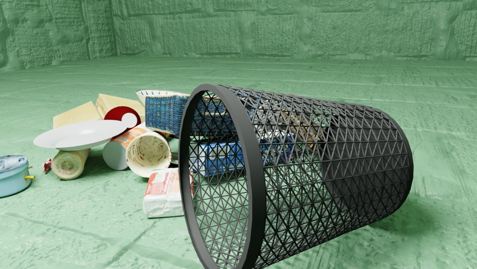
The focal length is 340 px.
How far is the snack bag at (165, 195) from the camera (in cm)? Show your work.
Edges: (163, 169), (163, 217)
True size across the view ≈ 7.9 cm
Apparent size = 217 − 169 = 48 px
Distance = focal length × true size / apparent size = 340 × 7.9 / 48 = 56.0 cm
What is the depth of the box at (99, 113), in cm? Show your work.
Edges: (52, 117), (144, 110)
True size across the view ≈ 26.2 cm
Apparent size = √((144 − 52)² + (117 − 110)²) = 92 px
Distance = focal length × true size / apparent size = 340 × 26.2 / 92 = 96.8 cm
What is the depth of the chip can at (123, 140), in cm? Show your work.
Edges: (144, 122), (112, 168)
True size across the view ≈ 12.8 cm
Apparent size = √((144 − 112)² + (168 − 122)²) = 56 px
Distance = focal length × true size / apparent size = 340 × 12.8 / 56 = 77.7 cm
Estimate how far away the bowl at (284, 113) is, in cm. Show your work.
Edges: (248, 113), (321, 117)
True size across the view ≈ 17.4 cm
Apparent size = √((321 − 248)² + (117 − 113)²) = 73 px
Distance = focal length × true size / apparent size = 340 × 17.4 / 73 = 81.0 cm
